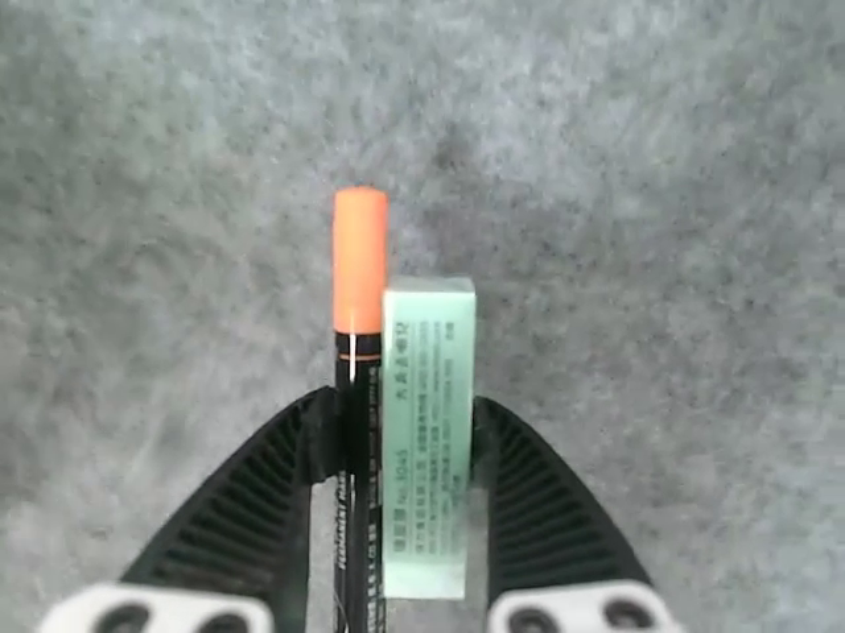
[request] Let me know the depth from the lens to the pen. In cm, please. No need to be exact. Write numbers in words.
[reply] Eleven centimetres
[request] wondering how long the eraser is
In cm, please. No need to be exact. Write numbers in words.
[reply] Seven centimetres
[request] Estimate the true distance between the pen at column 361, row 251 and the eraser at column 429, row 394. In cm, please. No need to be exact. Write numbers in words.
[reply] Three centimetres
